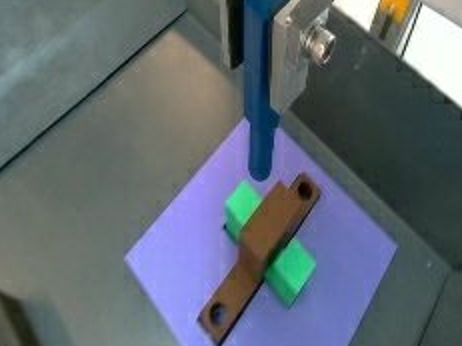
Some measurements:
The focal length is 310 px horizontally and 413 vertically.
Which is more close to camera, the bright green block at (x=293, y=267) or the purple board?
The bright green block, it seems.
Next: overall length of the bright green block at (x=293, y=267). (in m)
Approximately 0.049 meters.
